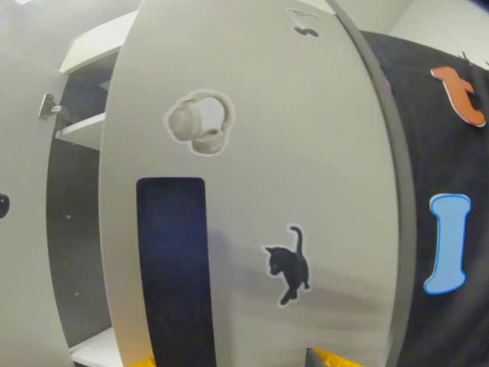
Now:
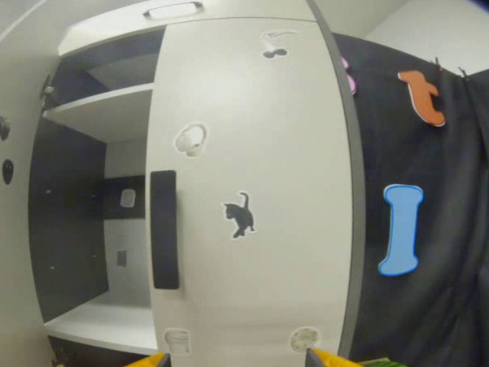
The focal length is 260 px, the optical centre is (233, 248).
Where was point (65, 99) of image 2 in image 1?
[77, 118]
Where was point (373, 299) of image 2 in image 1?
[417, 320]
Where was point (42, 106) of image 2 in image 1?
[53, 127]
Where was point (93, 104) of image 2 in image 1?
[106, 120]
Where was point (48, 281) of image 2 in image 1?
[71, 309]
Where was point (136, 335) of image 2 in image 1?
out of view
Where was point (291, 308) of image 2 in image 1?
hidden
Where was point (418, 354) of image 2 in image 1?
out of view
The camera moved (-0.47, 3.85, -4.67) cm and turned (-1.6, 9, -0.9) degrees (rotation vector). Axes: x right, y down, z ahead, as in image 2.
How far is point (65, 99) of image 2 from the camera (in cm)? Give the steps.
Match in image 1: (77, 118)
Lens distortion: too large to triangulate
Depth by eye ≈ 35.2 cm
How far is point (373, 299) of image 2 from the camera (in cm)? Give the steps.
Match in image 1: (417, 320)
Lens distortion: too large to triangulate
Depth by eye ≈ 66.2 cm
